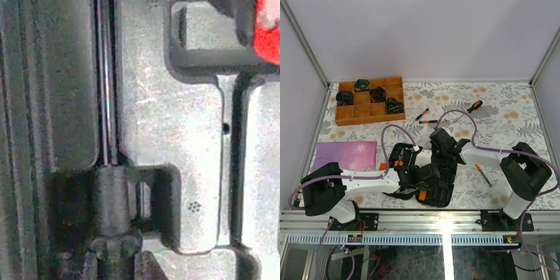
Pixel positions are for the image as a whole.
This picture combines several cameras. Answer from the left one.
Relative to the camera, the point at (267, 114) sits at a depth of 5.6 in.
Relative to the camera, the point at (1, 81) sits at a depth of 5.0 in.
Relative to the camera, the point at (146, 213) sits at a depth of 5.8 in.
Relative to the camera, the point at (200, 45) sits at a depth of 5.5 in.
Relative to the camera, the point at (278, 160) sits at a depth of 5.7 in.
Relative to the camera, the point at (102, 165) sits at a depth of 5.3 in.
